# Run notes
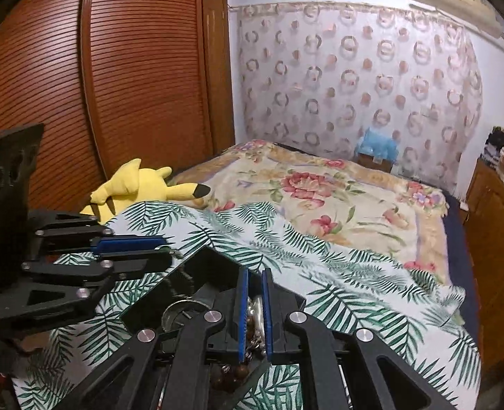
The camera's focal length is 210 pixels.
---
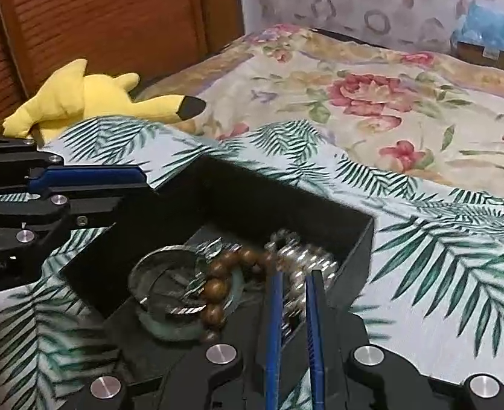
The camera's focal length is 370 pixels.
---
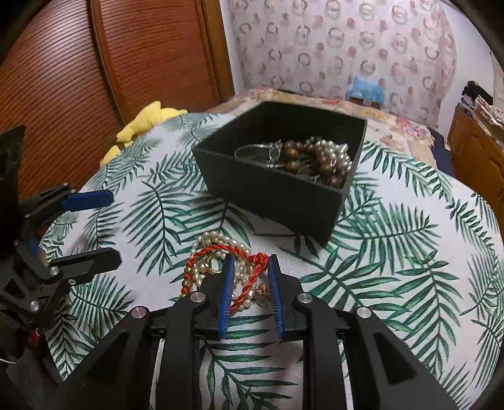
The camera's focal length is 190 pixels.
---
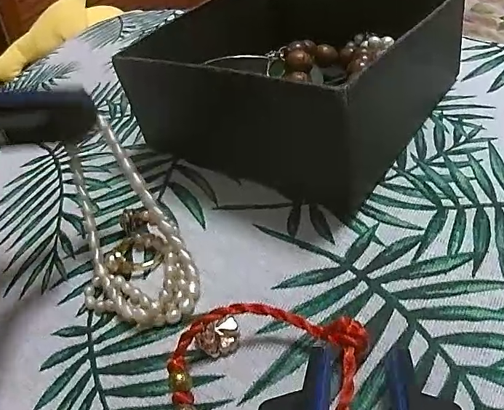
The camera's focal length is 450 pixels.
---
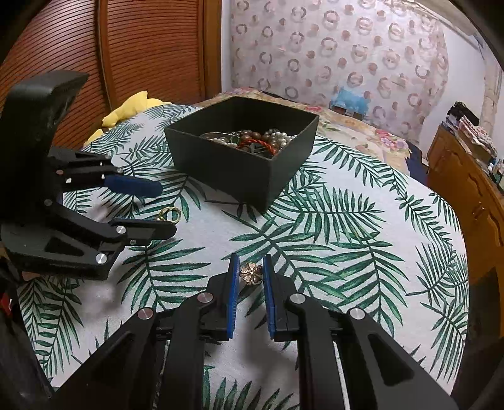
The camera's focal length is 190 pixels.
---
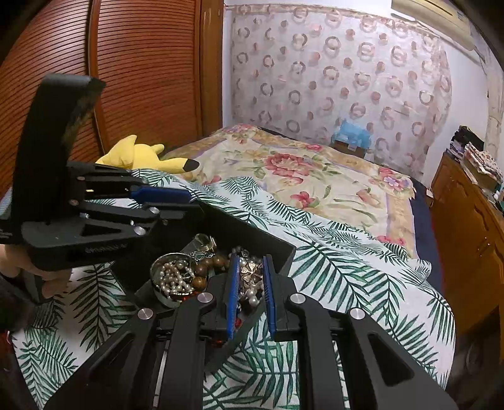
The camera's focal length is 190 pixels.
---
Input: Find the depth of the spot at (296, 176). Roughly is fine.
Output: ~93 centimeters.
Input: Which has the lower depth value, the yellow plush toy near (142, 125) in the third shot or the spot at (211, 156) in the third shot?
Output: The spot at (211, 156) in the third shot.
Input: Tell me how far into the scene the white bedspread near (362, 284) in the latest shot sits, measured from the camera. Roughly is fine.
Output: ~19 centimeters.
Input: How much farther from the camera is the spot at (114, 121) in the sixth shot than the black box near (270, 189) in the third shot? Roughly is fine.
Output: 56 centimeters.
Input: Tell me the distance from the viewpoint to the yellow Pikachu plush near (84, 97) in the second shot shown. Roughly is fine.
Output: ~68 centimeters.
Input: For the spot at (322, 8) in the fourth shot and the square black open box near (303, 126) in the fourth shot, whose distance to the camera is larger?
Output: The spot at (322, 8) in the fourth shot.
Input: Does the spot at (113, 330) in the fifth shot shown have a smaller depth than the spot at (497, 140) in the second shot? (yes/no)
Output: Yes.
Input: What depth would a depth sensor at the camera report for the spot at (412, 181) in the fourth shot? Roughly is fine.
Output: ~18 centimeters.
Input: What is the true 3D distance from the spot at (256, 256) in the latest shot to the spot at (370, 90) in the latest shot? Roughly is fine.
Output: ~190 centimeters.
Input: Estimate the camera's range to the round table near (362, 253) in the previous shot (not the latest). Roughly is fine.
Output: ~15 centimeters.
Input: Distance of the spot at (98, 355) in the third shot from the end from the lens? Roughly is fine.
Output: ~15 centimeters.
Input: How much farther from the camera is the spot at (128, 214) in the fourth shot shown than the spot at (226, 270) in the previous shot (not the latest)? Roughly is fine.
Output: 6 centimeters.
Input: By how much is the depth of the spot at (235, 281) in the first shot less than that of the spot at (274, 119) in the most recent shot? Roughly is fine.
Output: 170 centimeters.
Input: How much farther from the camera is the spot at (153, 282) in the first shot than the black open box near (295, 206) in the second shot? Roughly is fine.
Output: 4 centimeters.
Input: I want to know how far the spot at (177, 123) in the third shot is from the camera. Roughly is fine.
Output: ~36 centimeters.
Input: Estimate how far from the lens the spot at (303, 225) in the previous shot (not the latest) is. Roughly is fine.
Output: ~17 centimeters.
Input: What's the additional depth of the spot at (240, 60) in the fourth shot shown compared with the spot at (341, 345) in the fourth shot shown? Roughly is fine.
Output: ~12 centimeters.
